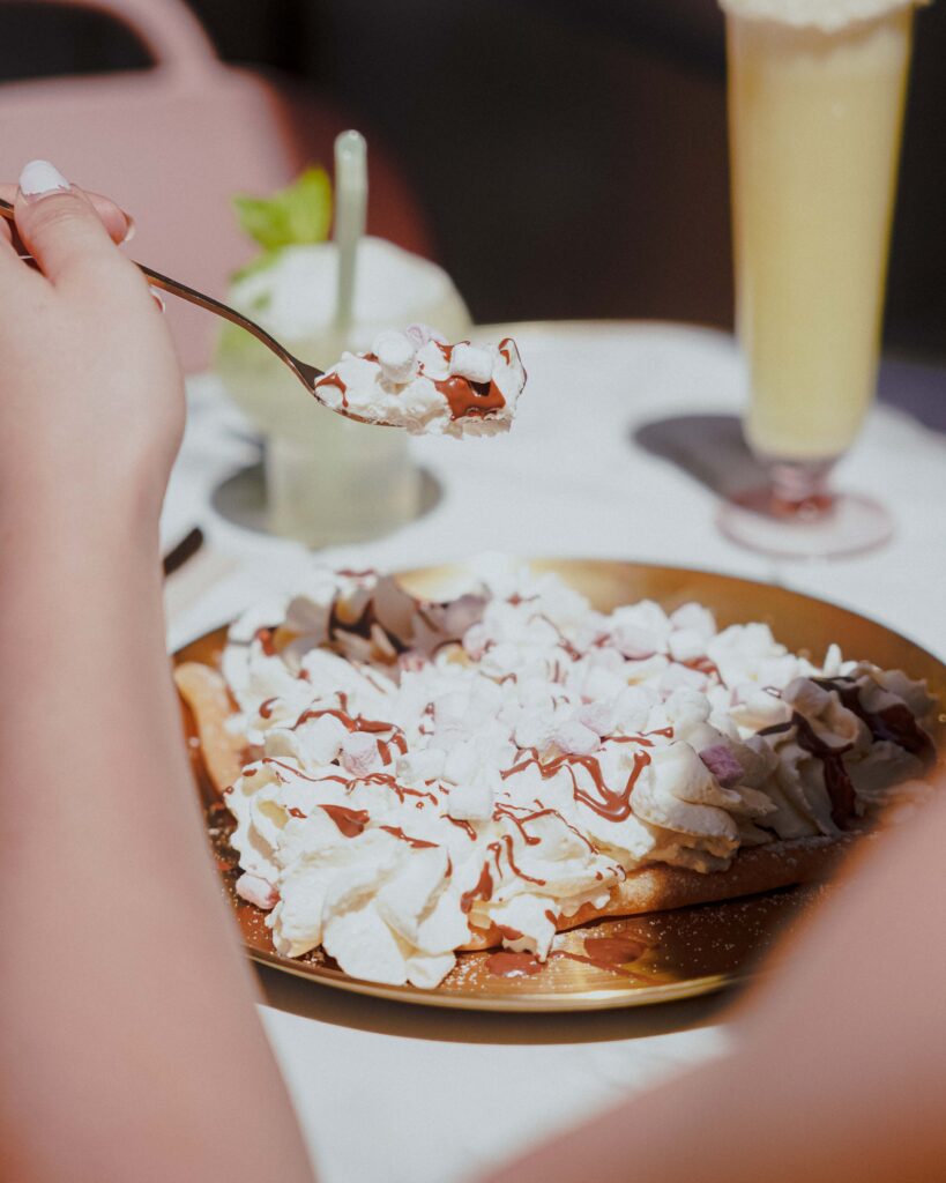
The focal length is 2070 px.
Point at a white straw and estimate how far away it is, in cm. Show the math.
Position in the image: (349, 216)
Endpoints: (344, 328), (351, 132)
Size in the image = sqrt((351 - 344)^2 + (328 - 132)^2) = 196 px
True size ≈ 7.3 cm
Depth = focal length * true size / size in the image = 2070 * 7.3 / 196 = 77.1 cm
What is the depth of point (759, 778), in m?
0.592
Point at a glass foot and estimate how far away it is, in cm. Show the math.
Position in the image: (805, 525)
Endpoints: (717, 521), (893, 528)
Size in the image = sqrt((893 - 717)^2 + (528 - 521)^2) = 176 px
True size ≈ 7.1 cm
Depth = focal length * true size / size in the image = 2070 * 7.1 / 176 = 83.5 cm
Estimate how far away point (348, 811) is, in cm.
56.8
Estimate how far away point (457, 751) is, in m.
0.582
